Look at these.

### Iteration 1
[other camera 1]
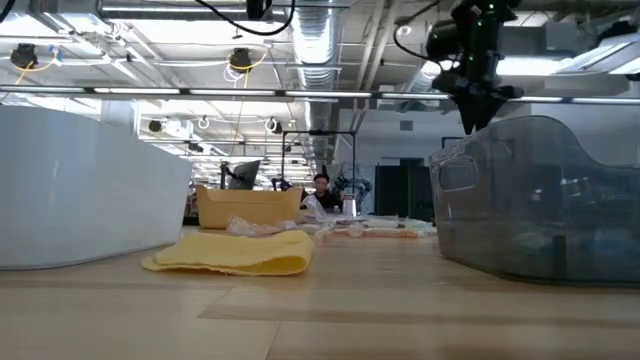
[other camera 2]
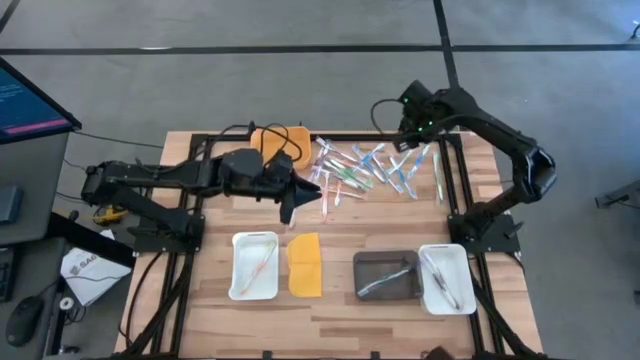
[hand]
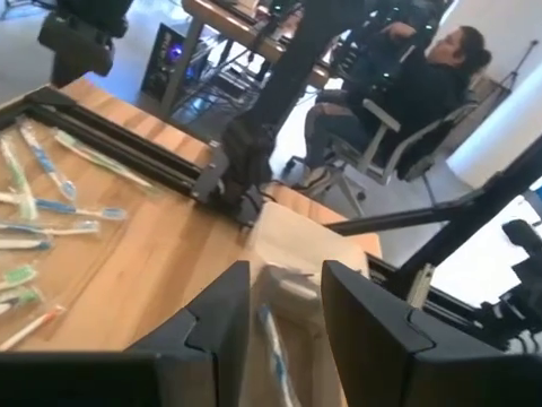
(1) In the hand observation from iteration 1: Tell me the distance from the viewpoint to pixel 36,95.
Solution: 0.61 meters
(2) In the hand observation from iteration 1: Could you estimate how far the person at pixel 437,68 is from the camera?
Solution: 1.89 meters

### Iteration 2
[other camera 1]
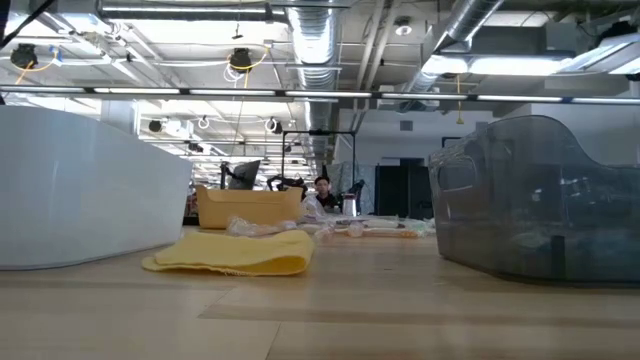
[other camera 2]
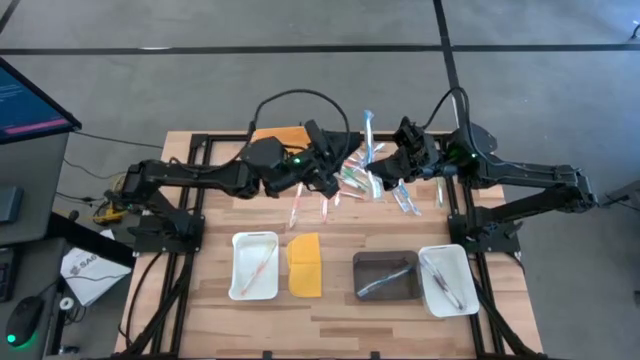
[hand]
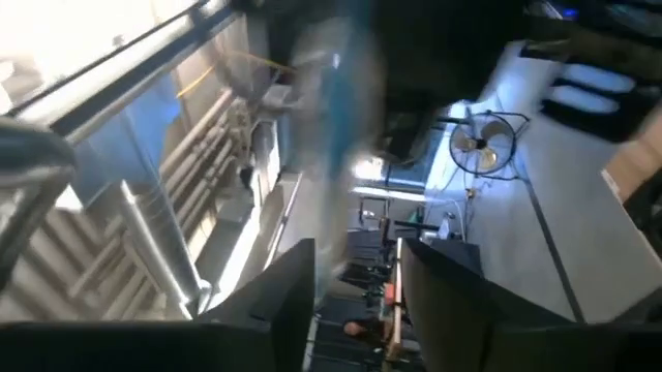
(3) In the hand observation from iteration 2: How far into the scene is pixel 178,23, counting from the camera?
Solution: 1.71 meters
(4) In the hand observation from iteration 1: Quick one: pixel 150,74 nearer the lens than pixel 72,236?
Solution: No
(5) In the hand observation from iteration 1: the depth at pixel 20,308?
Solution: 0.38 meters
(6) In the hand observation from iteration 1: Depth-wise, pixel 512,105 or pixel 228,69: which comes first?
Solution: Pixel 228,69
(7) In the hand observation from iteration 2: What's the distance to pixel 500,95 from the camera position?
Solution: 3.54 meters
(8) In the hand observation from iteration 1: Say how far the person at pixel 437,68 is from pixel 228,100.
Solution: 1.47 meters
